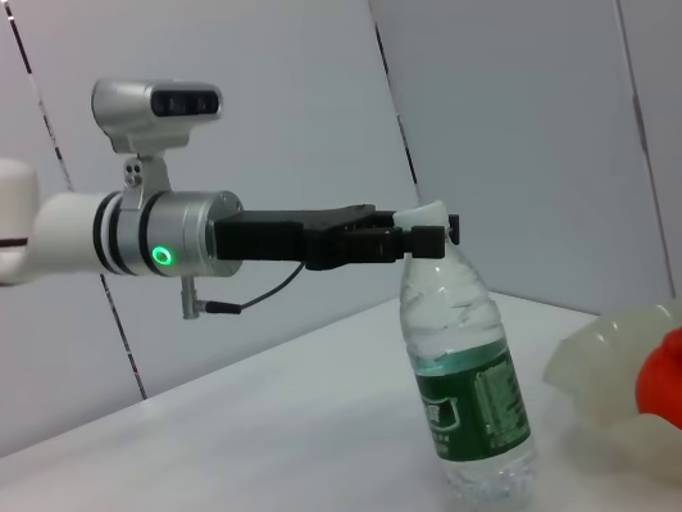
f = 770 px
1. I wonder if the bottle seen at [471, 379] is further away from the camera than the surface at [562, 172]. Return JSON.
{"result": false}
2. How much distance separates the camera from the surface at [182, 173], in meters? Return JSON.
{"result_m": 0.907}
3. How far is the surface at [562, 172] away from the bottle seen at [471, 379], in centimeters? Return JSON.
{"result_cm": 36.3}
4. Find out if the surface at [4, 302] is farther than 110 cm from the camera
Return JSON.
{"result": false}
